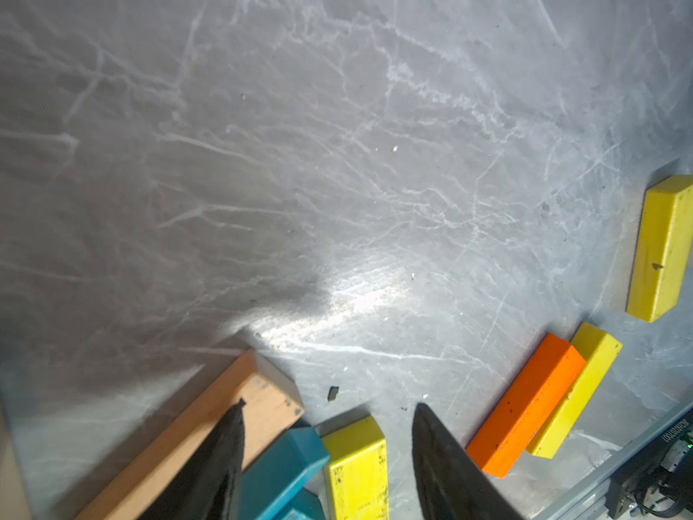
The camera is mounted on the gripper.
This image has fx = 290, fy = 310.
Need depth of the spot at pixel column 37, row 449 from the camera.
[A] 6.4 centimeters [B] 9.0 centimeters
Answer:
B
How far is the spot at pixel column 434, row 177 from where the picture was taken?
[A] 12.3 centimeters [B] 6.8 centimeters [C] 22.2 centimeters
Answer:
A
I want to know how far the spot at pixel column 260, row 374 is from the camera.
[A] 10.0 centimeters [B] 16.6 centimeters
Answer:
A
